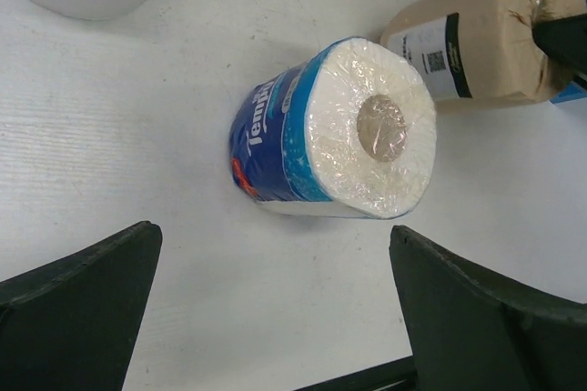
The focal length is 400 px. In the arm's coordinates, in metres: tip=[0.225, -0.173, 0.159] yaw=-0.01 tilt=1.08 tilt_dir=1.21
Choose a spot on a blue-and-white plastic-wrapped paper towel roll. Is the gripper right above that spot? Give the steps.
Blue-and-white plastic-wrapped paper towel roll: pixel (332, 135)
Where the gripper would land: (165, 226)
Error right in the picture ≈ 0.057 m
Error up in the picture ≈ 0.051 m
Picture right, in the arm's axes = (cos(yaw), sin(yaw)) = (cos(-0.01), sin(-0.01)) = (1.000, -0.010)
Picture up, in the arm's axes = (-sin(yaw), cos(yaw)) = (0.010, 1.000)
Move = error right × picture right + error up × picture up = 0.057 × (1.000, -0.010) + 0.051 × (0.010, 1.000) = (0.058, 0.050) m
Goal = tip + move = (0.225, -0.173) + (0.058, 0.050) = (0.283, -0.123) m
Distance to move = √(0.058² + 0.050²) = 0.077 m
Lined up (within 0.02 m)? 0.077 ≥ 0.02, so no
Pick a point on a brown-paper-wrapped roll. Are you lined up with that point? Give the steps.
Brown-paper-wrapped roll: pixel (460, 34)
Where the gripper would land: (165, 226)
Error right in the picture ≈ 0.165 m
Error up in the picture ≈ 0.134 m
Picture right, in the arm's axes = (cos(yaw), sin(yaw)) = (cos(-0.01), sin(-0.01)) = (1.000, -0.010)
Picture up, in the arm's axes = (-sin(yaw), cos(yaw)) = (0.010, 1.000)
Move = error right × picture right + error up × picture up = 0.165 × (1.000, -0.010) + 0.134 × (0.010, 1.000) = (0.166, 0.132) m
Goal = tip + move = (0.225, -0.173) + (0.166, 0.132) = (0.391, -0.041) m
Distance to move = √(0.166² + 0.132²) = 0.212 m
Lined up (within 0.02 m)? 0.212 ≥ 0.02, so no
